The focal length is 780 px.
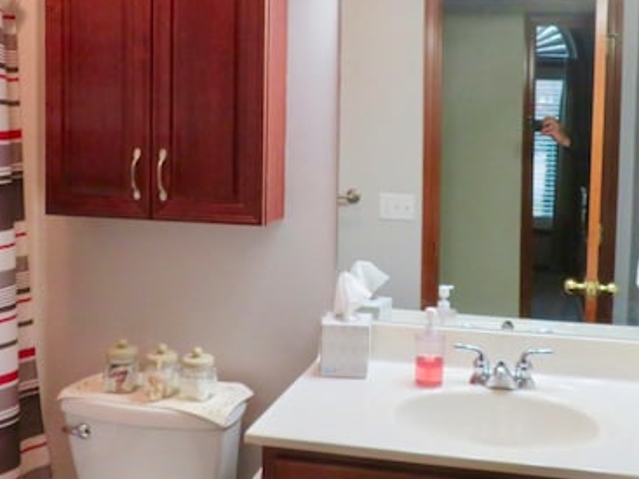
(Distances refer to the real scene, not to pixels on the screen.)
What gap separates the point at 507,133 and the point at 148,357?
1.09m

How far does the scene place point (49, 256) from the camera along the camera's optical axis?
89.8 inches

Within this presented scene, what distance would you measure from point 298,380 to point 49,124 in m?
0.90

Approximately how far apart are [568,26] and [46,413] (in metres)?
1.80

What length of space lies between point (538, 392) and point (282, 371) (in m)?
0.71

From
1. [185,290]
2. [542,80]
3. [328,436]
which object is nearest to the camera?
[328,436]

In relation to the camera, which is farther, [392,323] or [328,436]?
[392,323]

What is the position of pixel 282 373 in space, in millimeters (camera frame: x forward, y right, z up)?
(2158, -96, -361)

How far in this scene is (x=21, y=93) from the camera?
7.24ft

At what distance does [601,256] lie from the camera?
6.15 ft

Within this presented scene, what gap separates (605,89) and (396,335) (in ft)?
2.65

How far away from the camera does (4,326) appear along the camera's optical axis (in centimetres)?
209

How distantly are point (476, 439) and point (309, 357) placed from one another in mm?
547

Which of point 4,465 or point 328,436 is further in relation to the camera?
point 4,465

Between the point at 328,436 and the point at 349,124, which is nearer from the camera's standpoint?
the point at 328,436

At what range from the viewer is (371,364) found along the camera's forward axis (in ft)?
6.54

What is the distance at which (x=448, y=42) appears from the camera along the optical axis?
6.26ft

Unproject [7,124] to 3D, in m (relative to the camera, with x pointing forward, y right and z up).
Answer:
(2.10, -0.82, 0.31)

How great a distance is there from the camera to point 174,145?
1.92 m

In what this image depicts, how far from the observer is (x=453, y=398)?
1.79 meters

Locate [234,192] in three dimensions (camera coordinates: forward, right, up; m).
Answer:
(1.91, -0.21, 0.12)

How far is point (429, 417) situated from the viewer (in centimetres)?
177

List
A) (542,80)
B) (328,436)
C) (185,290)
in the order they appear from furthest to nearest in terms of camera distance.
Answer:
1. (185,290)
2. (542,80)
3. (328,436)
